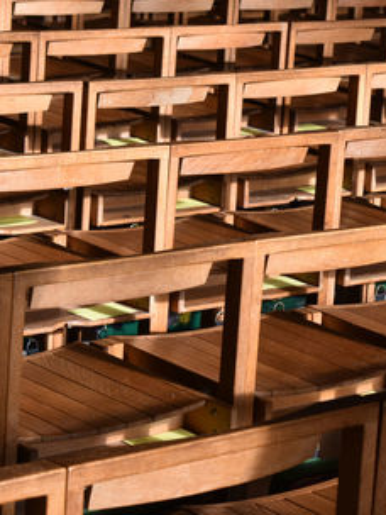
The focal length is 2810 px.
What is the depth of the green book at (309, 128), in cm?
895.4
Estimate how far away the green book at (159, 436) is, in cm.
527.8
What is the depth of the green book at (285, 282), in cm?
676.9
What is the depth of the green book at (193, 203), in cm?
749.9
